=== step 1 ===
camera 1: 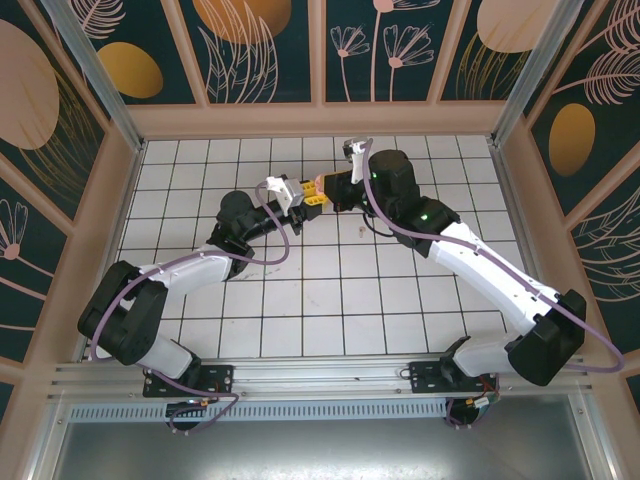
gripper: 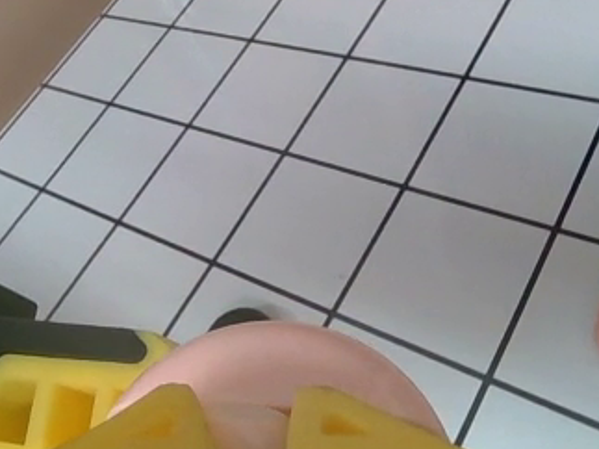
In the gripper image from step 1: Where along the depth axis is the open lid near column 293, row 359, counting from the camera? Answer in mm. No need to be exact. 99 mm
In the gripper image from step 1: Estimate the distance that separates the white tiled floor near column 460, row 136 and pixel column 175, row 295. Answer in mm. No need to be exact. 224 mm
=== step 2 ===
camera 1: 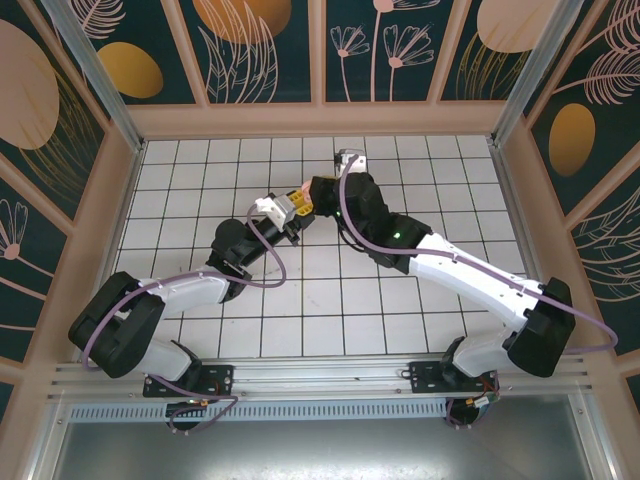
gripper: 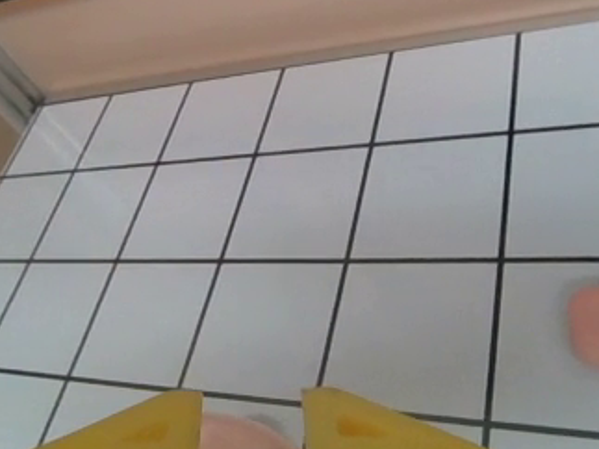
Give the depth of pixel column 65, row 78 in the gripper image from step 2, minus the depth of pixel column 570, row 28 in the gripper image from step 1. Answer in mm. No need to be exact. 268 mm
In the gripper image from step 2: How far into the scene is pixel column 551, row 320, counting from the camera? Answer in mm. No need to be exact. 421 mm
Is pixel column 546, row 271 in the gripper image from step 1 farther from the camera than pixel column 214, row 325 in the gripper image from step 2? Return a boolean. false
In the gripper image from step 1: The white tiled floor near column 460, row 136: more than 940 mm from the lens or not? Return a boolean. false
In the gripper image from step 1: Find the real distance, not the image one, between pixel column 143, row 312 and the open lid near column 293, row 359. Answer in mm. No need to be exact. 427 mm
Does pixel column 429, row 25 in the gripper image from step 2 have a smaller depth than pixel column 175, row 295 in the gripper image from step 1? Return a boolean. false
